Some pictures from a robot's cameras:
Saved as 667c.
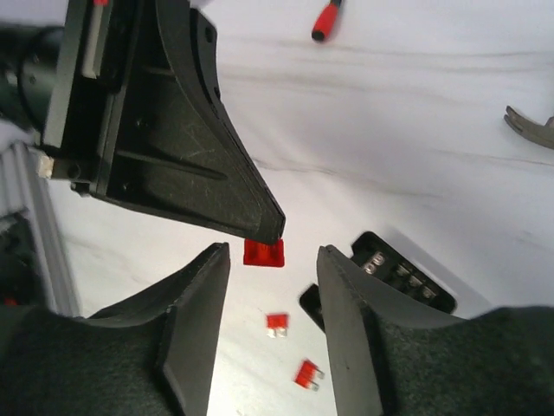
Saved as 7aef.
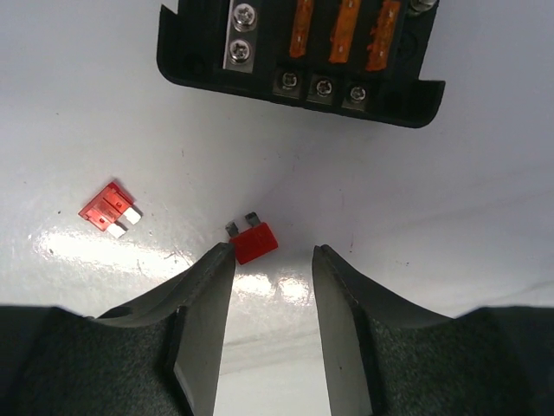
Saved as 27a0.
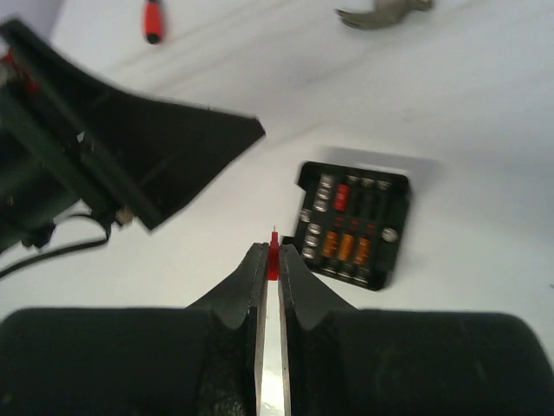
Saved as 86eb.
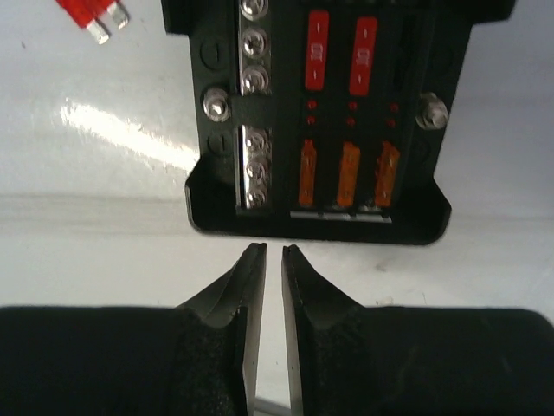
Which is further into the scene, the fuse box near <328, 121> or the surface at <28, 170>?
The surface at <28, 170> is the farther one.
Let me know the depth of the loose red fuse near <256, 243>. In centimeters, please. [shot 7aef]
Its depth is about 15.1cm.
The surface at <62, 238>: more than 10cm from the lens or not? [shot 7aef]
Yep
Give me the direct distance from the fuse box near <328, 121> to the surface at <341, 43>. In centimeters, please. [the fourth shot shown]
2.2cm
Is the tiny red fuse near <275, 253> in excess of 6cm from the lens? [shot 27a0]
Yep
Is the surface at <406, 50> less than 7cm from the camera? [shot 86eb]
Nope
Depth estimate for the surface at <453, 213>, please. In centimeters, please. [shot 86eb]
14.8cm from the camera.
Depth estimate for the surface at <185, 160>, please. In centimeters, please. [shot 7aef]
Roughly 14.0cm from the viewpoint.
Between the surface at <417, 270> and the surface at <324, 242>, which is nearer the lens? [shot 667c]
The surface at <417, 270> is closest.
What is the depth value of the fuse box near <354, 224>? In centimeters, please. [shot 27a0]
26.0cm or so.
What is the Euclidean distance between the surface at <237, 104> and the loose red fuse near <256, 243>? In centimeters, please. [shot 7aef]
Roughly 5.9cm in a straight line.
